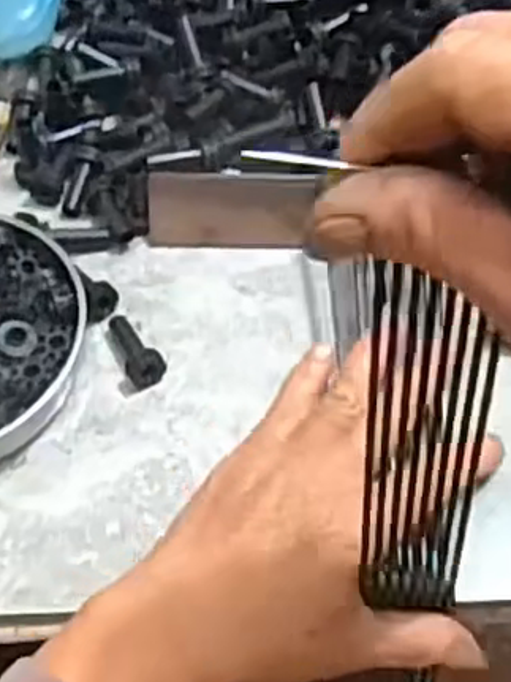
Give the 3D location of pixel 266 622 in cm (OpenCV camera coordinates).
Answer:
(0.4, 9.8, 34.7)

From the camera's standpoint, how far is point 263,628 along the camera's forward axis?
346 millimetres

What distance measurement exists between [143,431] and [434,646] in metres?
0.15

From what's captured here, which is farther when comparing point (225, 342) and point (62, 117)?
point (62, 117)

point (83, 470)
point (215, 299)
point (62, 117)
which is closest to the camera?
point (83, 470)

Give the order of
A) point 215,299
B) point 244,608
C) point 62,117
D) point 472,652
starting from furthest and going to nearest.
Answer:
1. point 62,117
2. point 215,299
3. point 472,652
4. point 244,608

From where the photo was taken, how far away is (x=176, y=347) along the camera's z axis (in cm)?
46.3

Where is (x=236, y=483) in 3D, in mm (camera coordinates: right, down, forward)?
(-8, 55, 381)

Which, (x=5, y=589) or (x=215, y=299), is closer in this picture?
(x=5, y=589)

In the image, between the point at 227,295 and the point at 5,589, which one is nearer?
the point at 5,589

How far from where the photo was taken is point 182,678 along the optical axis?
0.34 m

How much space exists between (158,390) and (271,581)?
12.6cm

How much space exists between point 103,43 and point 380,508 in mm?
328

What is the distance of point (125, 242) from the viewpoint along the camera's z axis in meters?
0.49

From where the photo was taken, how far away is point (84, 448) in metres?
0.43

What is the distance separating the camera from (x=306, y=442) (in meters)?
0.39

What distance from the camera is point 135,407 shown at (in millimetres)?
443

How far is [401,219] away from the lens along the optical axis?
19.8 centimetres

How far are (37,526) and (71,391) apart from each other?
6.6 centimetres

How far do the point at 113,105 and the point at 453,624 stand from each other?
0.33m

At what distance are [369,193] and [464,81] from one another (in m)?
0.03

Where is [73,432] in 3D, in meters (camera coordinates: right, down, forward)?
(-0.082, 0.041, 0.437)

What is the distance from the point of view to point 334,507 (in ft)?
1.21
